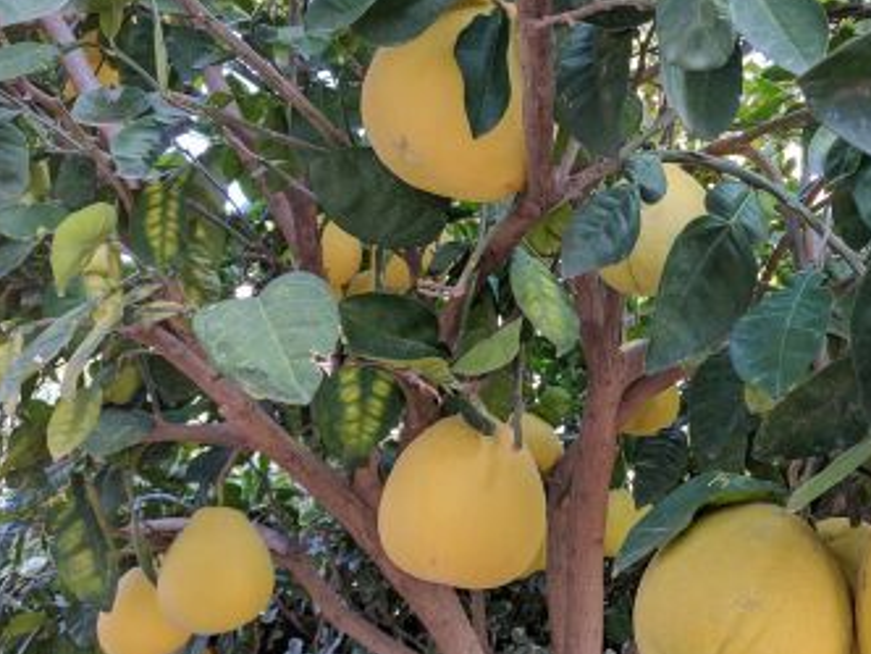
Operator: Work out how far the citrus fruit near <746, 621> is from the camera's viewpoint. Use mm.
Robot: It's roughly 1083 millimetres from the lens.
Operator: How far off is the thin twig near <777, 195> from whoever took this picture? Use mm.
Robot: It's roughly 1228 millimetres from the lens.
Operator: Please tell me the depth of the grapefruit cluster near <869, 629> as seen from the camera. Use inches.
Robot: About 43 inches from the camera.
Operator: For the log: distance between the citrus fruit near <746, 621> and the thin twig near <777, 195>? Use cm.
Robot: They're about 30 centimetres apart.
